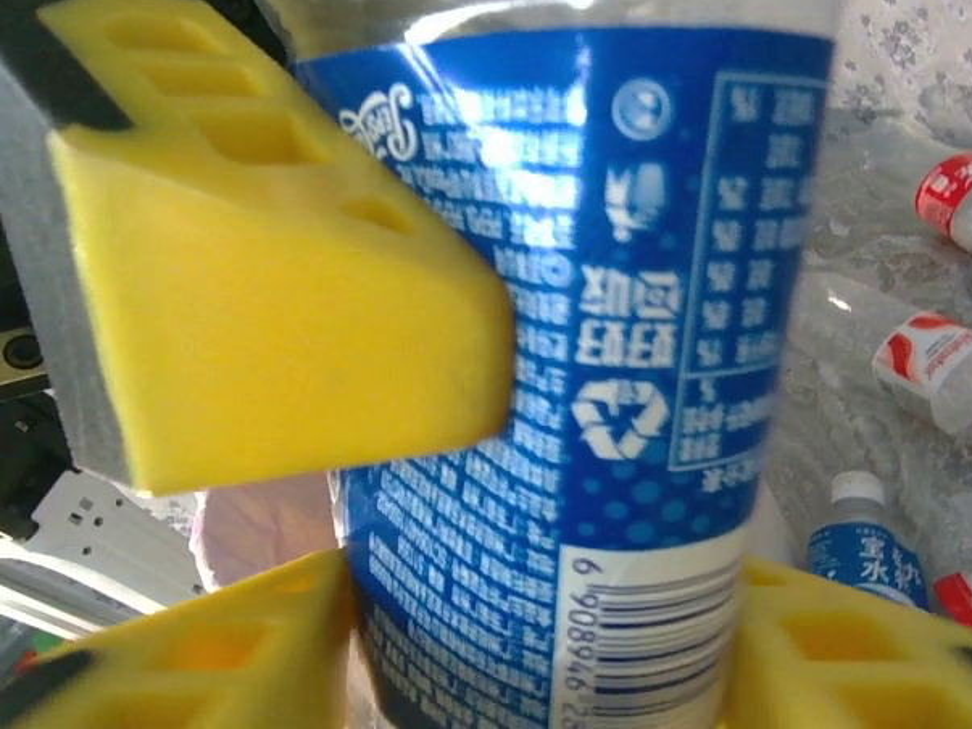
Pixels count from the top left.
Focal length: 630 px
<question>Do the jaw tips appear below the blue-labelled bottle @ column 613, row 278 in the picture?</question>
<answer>yes</answer>
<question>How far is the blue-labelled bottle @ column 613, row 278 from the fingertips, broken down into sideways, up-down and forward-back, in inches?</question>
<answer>0.3 inches to the right; 2.2 inches up; 0.9 inches back</answer>
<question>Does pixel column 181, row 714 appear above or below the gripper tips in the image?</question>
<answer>below</answer>
